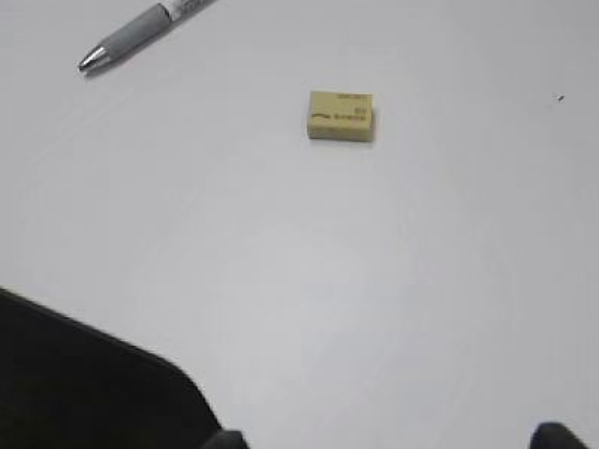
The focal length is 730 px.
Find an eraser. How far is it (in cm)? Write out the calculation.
Location: (339, 115)
Edge pixels: (309, 114), (372, 118)
Apparent span = √((372 − 309)² + (118 − 114)²) = 63 px
Physical span ≈ 3.1 cm
Distance from the camera = focal length × physical span ÷ apparent span = 730 × 3.1 ÷ 63 = 35.9 cm
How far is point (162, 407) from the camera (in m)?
1.088
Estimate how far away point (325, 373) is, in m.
0.330
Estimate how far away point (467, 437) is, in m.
0.321
